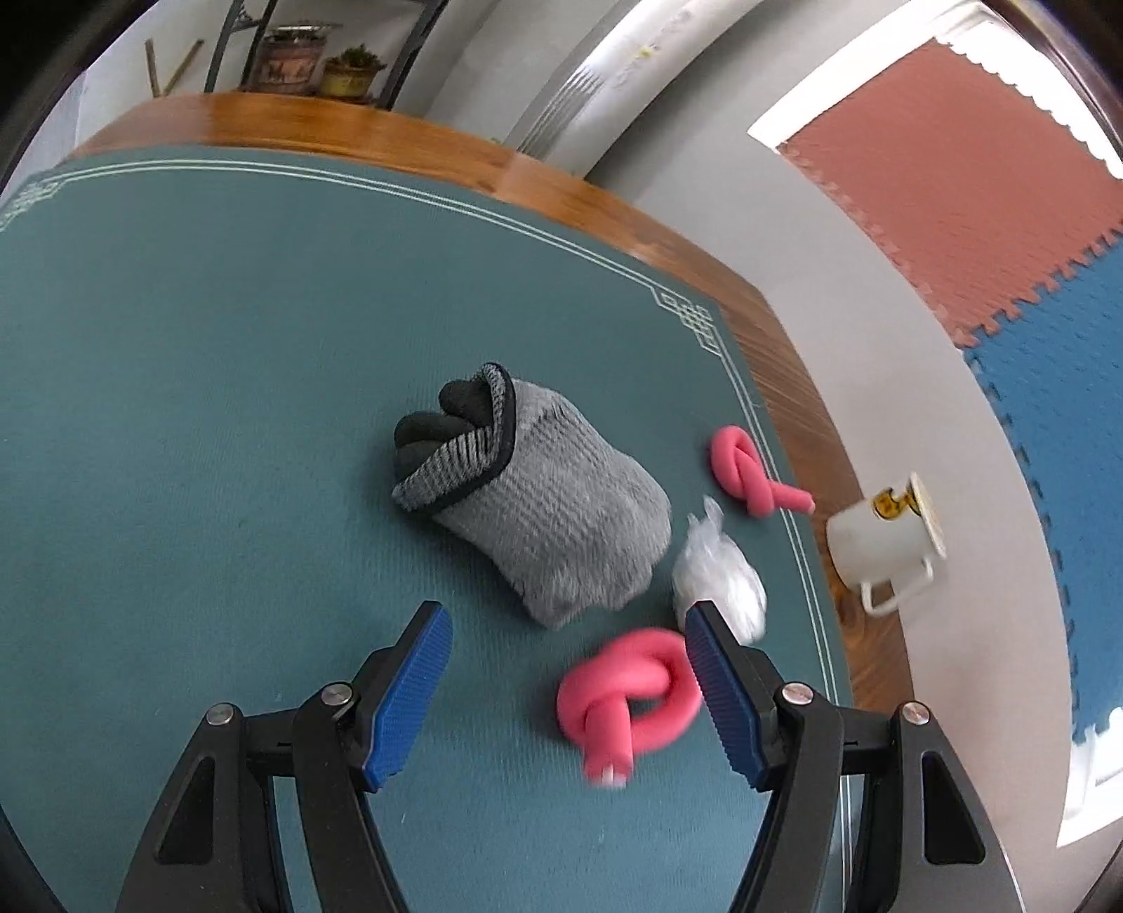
the rolled grey sock width estimate:
6 centimeters
the rolled grey sock length:
9 centimeters
depth of the rolled grey sock:
13 centimeters
